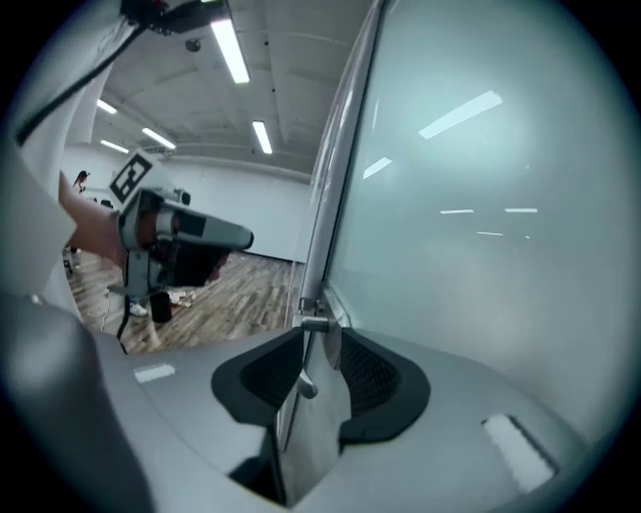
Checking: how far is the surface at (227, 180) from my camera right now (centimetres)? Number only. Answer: 363.5
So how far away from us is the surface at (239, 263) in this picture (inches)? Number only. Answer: 135.2
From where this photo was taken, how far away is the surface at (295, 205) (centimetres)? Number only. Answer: 403.4
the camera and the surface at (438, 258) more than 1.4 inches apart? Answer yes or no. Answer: Yes.
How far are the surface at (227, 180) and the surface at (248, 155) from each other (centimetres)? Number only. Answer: 92.0
